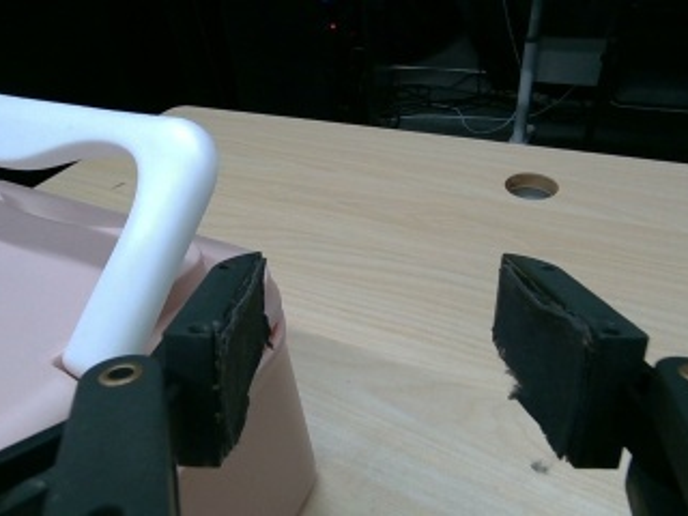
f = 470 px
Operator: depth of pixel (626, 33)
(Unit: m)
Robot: 1.068 m
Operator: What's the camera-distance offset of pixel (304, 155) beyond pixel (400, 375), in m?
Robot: 0.246 m
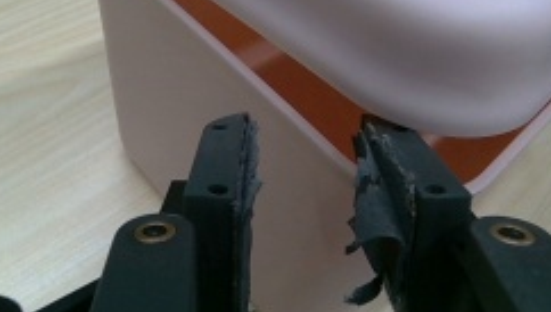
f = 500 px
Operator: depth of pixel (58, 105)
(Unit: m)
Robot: 0.268 m
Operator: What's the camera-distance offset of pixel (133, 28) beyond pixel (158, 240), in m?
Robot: 0.099 m
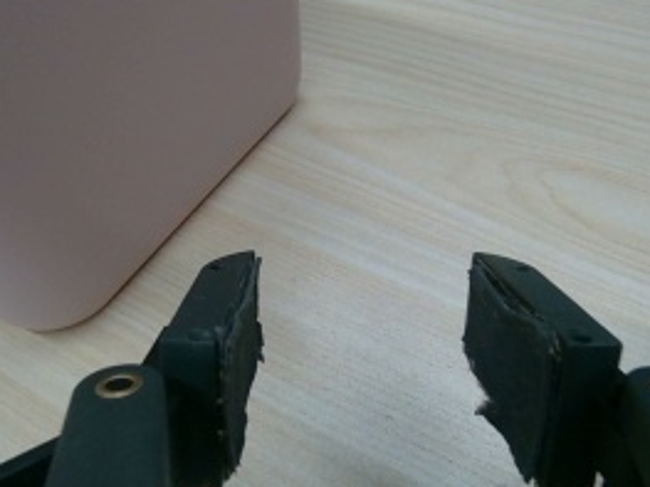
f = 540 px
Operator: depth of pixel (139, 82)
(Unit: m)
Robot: 0.139 m
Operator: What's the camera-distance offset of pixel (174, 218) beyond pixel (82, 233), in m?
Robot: 0.035 m
